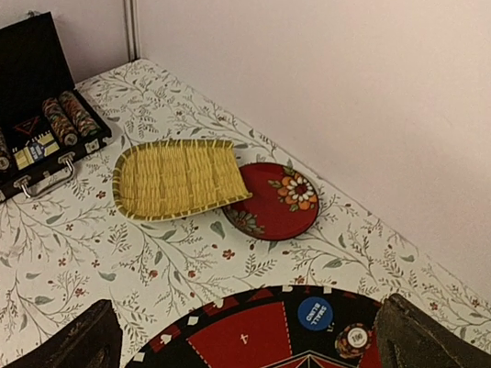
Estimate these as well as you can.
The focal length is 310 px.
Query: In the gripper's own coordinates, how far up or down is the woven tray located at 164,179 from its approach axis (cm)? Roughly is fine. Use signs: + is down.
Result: 16
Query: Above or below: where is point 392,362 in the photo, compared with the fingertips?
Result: below
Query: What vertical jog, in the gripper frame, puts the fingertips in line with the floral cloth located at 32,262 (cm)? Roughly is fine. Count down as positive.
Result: 21
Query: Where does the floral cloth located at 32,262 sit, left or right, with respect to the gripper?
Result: left
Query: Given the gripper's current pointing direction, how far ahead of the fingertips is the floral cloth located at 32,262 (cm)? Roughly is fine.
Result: 21
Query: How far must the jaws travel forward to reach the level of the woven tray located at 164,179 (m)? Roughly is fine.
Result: 0.39
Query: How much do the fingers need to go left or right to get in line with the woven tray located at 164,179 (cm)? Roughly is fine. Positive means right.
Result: -13
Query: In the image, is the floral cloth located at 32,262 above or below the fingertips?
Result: above
